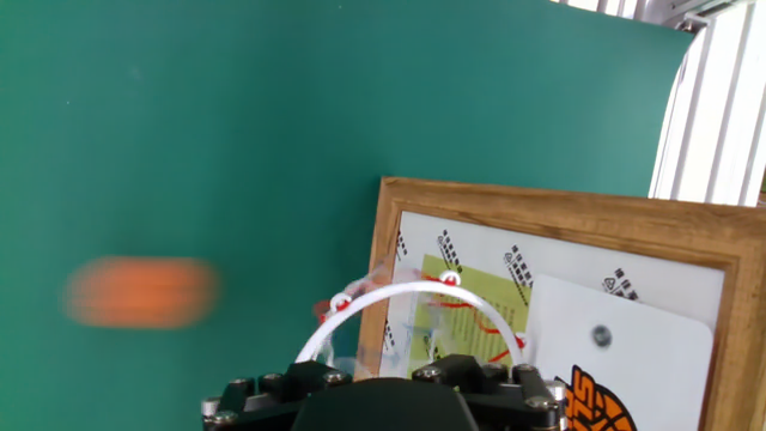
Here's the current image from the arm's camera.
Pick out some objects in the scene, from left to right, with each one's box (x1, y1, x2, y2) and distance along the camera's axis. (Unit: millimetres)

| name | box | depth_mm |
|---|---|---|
| orange object | [67, 256, 215, 329] | 491 |
| clear plastic bag | [312, 262, 521, 378] | 422 |
| yellow-green paper | [407, 255, 530, 375] | 393 |
| white plastic card | [524, 274, 713, 431] | 272 |
| orange object | [565, 365, 637, 431] | 299 |

